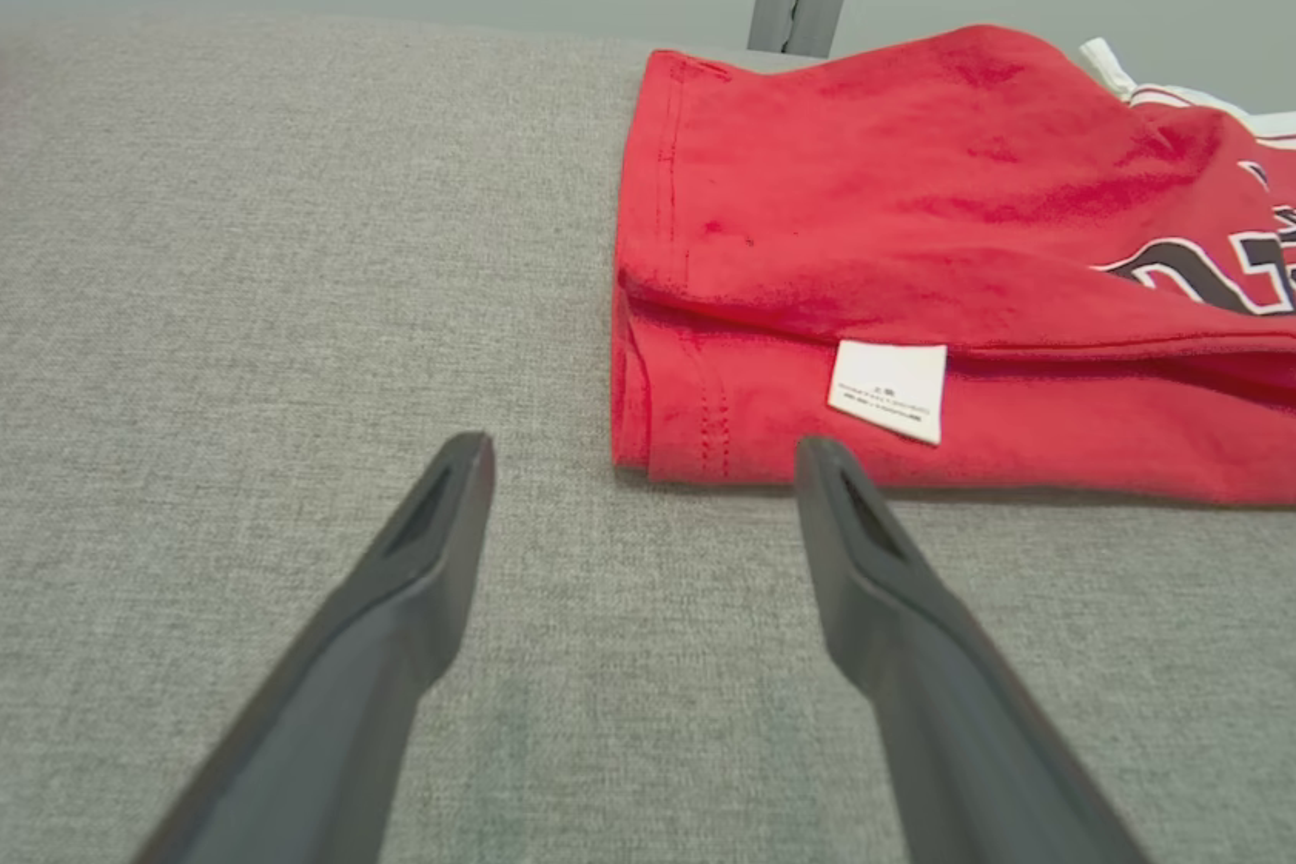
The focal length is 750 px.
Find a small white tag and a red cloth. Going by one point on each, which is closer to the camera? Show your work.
Small white tag: at (885, 390), depth ≈ 17.6 cm
Red cloth: at (919, 193), depth ≈ 25.4 cm
Compare the depths: 17.6 < 25.4
Answer: small white tag
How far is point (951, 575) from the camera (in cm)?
16.2
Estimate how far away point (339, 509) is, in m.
0.159
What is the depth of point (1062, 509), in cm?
17.5
